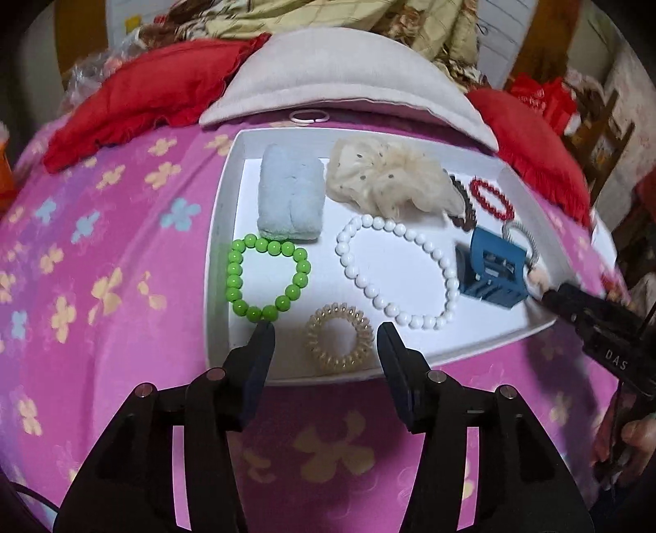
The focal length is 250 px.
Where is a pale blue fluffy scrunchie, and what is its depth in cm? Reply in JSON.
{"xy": [290, 204], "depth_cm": 15.0}
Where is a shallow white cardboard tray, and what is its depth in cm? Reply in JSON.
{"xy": [217, 261], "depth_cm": 14.0}
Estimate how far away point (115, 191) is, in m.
0.185
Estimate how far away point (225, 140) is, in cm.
23.3
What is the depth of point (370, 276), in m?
0.171
